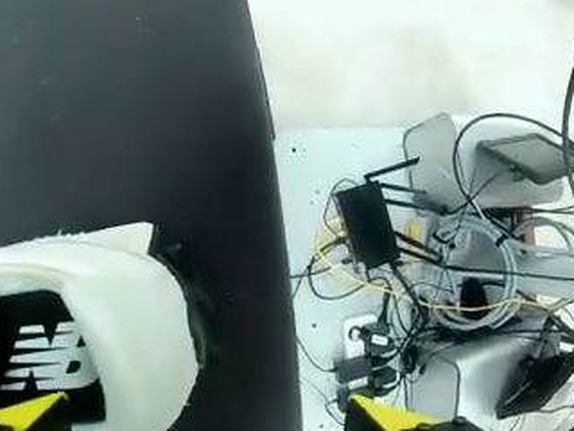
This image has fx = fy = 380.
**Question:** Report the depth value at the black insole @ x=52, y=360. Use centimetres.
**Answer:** About 12.2 centimetres.

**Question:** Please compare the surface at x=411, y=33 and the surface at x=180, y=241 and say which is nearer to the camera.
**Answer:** Looks like the surface at x=180, y=241.

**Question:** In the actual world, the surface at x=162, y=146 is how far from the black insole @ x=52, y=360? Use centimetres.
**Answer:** Around 12.2 centimetres.

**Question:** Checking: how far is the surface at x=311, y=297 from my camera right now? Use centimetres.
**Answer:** Depth: 88.6 centimetres.

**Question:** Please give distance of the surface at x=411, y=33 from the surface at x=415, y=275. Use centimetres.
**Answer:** Roughly 84.3 centimetres in a straight line.

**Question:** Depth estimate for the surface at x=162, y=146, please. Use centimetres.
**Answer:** Its depth is about 19.4 centimetres.

